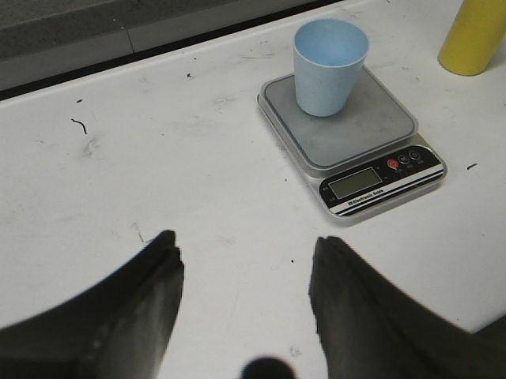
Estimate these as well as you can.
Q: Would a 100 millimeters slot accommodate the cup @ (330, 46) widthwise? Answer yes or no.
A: Yes.
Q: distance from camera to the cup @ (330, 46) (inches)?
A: Approx. 16.6 inches.
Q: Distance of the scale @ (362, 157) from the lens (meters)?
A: Approx. 0.416 meters.
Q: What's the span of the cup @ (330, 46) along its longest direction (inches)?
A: Approx. 3.9 inches.
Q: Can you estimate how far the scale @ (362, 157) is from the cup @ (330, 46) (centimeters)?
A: Approx. 12.5 centimeters.
